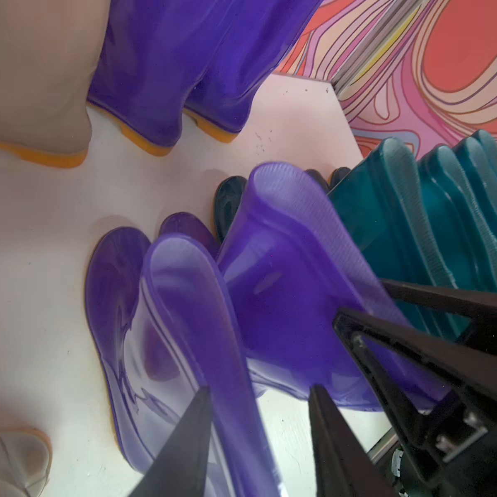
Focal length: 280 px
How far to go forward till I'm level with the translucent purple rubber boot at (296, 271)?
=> 8.5 cm from the fingertips.
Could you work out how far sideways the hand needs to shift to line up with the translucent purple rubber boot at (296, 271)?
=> Probably 2.3 cm right.
